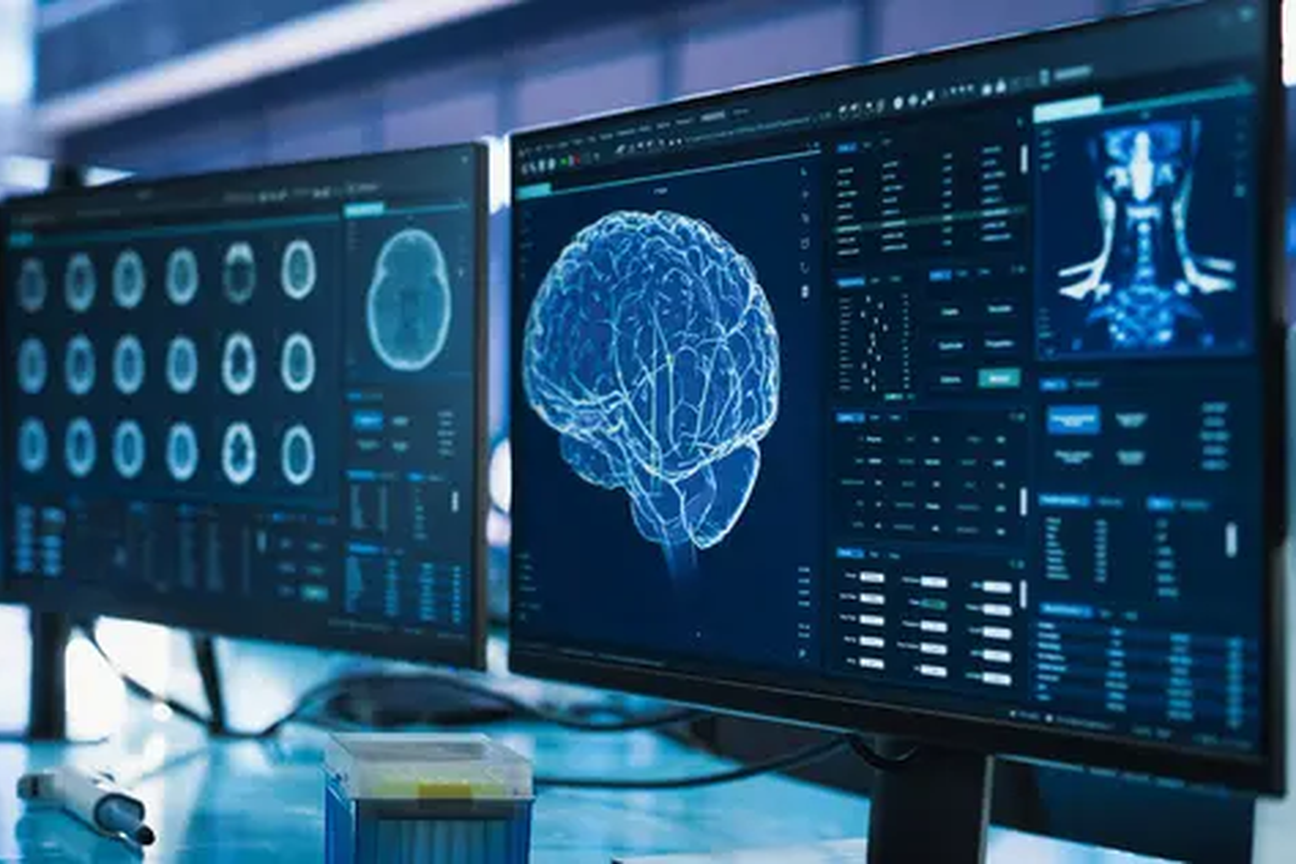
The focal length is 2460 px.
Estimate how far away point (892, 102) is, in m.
1.66
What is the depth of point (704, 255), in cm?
177.9
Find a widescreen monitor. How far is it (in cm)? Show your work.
Location: (255, 403)
Opposite edges: (4, 261), (479, 529)
Apparent size = √((479 - 4)² + (529 - 261)²) = 545 px
Actual size ≈ 47.0 cm
Distance from the camera = focal length × actual size / apparent size = 2460 × 47.0 / 545 = 212.1 cm
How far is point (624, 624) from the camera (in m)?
1.82
